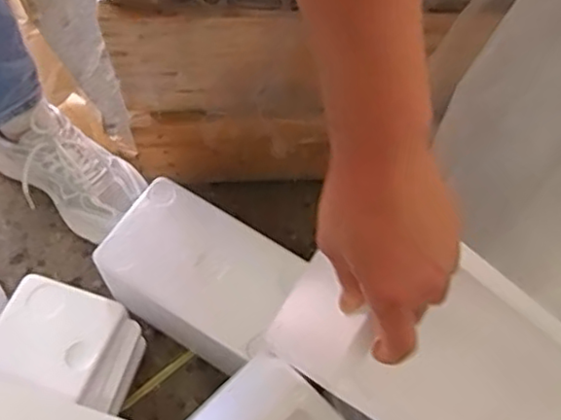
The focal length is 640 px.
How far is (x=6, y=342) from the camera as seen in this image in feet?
2.222

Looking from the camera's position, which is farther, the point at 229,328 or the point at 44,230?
the point at 44,230

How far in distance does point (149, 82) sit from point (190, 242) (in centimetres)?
16.8

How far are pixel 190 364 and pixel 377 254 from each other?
466 mm

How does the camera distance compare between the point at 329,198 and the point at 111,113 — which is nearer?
the point at 329,198

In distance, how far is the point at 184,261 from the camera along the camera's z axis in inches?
26.11

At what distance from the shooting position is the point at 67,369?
658mm

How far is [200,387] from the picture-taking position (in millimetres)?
744

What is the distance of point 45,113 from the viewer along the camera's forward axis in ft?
2.445

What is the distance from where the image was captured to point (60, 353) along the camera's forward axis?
664 mm

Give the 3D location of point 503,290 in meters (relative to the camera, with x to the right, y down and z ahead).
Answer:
(0.148, 0.053, 0.423)

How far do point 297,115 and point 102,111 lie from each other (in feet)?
1.148

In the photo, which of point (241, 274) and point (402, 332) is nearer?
point (402, 332)

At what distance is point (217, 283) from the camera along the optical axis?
65.8cm

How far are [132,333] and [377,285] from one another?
421 mm

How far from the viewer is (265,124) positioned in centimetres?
70.3

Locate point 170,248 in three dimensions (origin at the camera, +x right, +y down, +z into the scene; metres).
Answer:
(-0.113, 0.040, 0.670)

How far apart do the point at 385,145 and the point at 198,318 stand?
1.241ft

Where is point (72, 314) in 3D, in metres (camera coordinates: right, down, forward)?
(-0.219, 0.110, 0.685)

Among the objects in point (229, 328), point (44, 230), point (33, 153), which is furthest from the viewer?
point (44, 230)

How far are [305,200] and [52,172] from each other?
0.314 m

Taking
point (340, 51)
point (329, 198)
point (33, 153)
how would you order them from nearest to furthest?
1. point (340, 51)
2. point (329, 198)
3. point (33, 153)

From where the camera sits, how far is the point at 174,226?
0.684m
